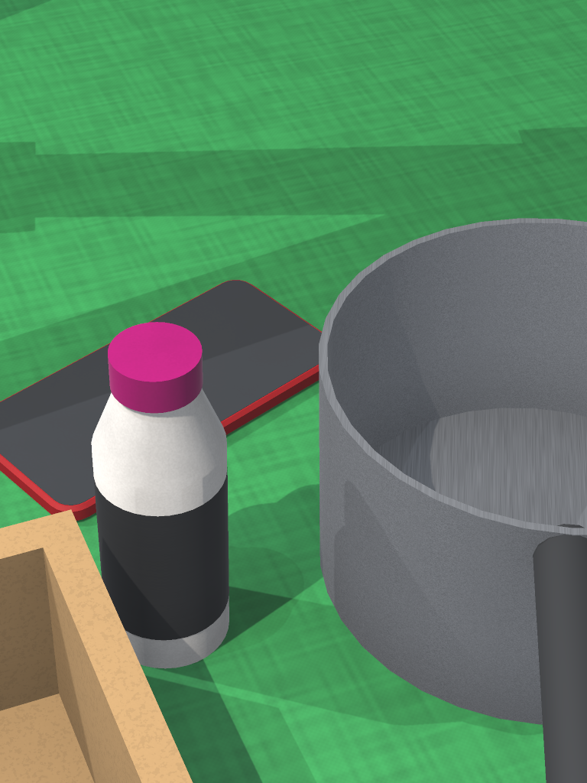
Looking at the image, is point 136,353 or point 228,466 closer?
point 136,353

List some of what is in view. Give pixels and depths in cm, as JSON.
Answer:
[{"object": "bottle", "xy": [163, 498], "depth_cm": 58.2}]

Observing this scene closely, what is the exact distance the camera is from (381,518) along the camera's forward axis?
59.4 cm

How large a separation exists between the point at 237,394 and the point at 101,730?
21.4 centimetres

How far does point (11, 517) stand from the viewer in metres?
0.693

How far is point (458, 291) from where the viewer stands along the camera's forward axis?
696 mm

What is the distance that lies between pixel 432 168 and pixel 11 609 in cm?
37.9

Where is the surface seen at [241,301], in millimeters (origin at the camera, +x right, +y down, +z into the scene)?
(-23, -39, 785)

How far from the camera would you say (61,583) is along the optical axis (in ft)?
1.854

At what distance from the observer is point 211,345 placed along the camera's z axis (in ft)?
2.498

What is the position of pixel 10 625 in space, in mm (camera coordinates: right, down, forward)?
(-93, 77, 593)

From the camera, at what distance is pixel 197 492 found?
58.7 centimetres

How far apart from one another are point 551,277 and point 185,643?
203 millimetres

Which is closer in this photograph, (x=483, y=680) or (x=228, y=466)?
(x=483, y=680)

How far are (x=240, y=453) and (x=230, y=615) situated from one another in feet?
0.285

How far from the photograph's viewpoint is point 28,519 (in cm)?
69.2

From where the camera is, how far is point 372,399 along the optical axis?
0.699 metres

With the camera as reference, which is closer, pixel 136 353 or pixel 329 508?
pixel 136 353
